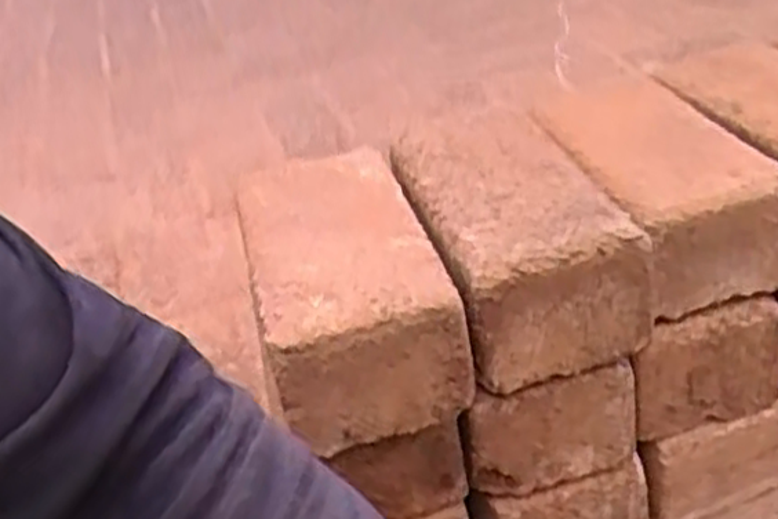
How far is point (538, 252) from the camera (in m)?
0.558
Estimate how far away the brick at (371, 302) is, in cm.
57.0
